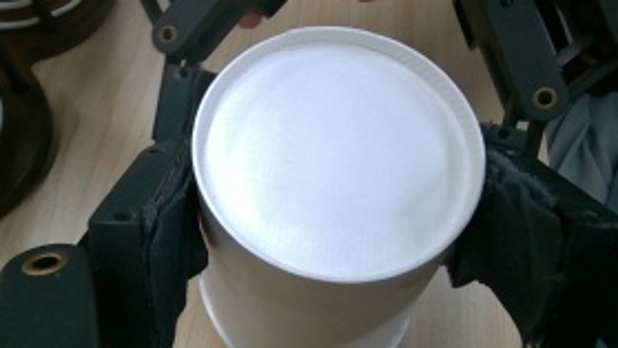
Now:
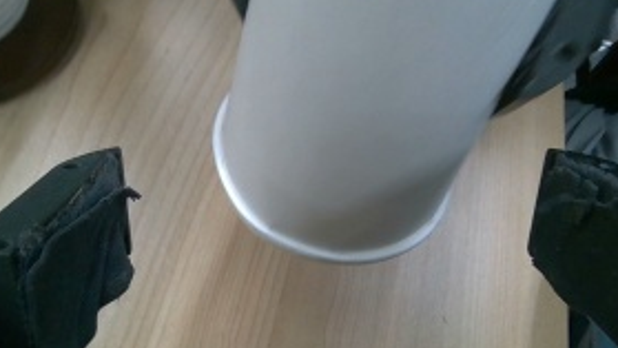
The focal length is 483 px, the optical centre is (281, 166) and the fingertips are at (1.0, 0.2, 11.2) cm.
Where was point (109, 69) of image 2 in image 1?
[90, 165]
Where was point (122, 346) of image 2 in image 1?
out of view
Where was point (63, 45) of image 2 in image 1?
[41, 154]
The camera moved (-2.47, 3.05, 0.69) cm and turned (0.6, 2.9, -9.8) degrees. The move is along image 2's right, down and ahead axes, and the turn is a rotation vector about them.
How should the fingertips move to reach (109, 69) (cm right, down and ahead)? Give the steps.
In image 1: (90, 165)
Lens distortion: small
With the camera's turn undone = (90, 165) rotated by (-0.6, -2.9, 9.8) degrees = (64, 135)
Disparity in y = 135 - 69 = 66 px
Pixels from centre = 135 - 166 = -31 px
Depth = (focal length * move down - pixels from centre * move ahead) / disparity = (483 * 3.05 - (-31) * 0.69) / 66 = (1473.15 - (-21.39)) / 66 = 1494.54 / 66 = 22.6 cm
Right of the camera = (x - centre x) * depth / focal length = (109 - 281) * 22.6 / 483 = -8.0 cm
Down from the camera = (y - centre y) * depth / focal length = (69 - 166) * 22.6 / 483 = -4.5 cm
Offset = (right, down, depth) - fingertips = (-8.0, -4.5, 22.6) - (1.0, 0.2, 11.2) = (-9.0, -4.7, 11.4) cm
Between the fingers? no
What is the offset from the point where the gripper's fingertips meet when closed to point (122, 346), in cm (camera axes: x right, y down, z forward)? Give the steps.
In image 1: out of view, so can't triangulate
Depth by eye ~ 17.5 cm
Right of the camera = (x - centre x) * depth / focal length = (122 - 281) * 17.5 / 483 = -5.8 cm
Down from the camera = (y - centre y) * depth / focal length = (346 - 166) * 17.5 / 483 = 6.5 cm
Offset = (right, down, depth) - fingertips = (-5.8, 6.5, 17.5) - (1.0, 0.2, 11.2) = (-6.8, 6.3, 6.3) cm
Between the fingers? no
